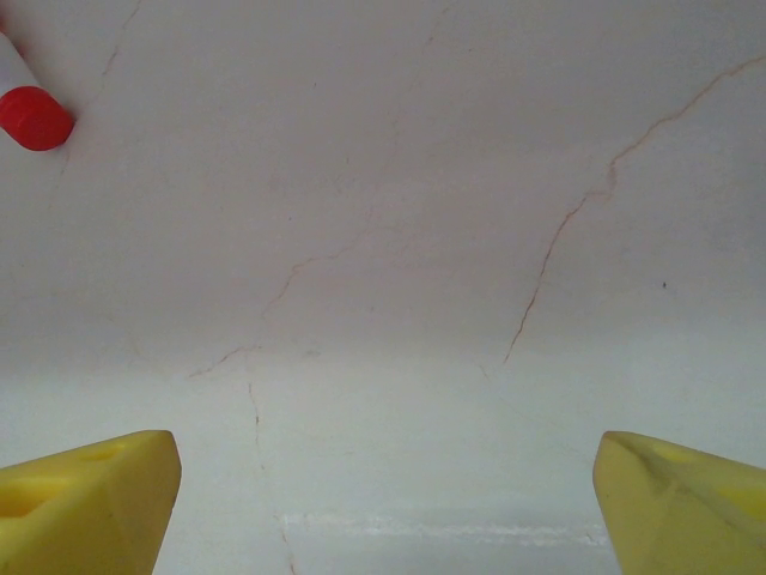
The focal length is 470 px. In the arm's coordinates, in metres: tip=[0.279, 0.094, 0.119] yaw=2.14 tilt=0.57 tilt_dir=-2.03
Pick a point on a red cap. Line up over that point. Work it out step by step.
Red cap: pixel (32, 119)
Going straight down, the gripper lands at: (467, 373)
Offset right in the image: about -0.224 m
Offset up in the image: about 0.125 m
Image right, in the arm's axes = (cos(yaw), sin(yaw)) = (cos(2.14), sin(2.14)) = (-0.539, 0.842)
Image up, in the arm's axes = (-sin(yaw), cos(yaw)) = (-0.842, -0.539)
Move = offset right * image right + offset up * image up = -0.224 * (-0.539, 0.842) + 0.125 * (-0.842, -0.539) = (0.015, -0.256) m
Target = tip + move = (0.279, 0.094) + (0.015, -0.256) = (0.294, -0.162) m
Distance to move = sqrt(0.015^2 + (-0.256)^2) = 0.256 m
Lined up before moving (within 0.02 m)? 0.256 >= 0.02, so no
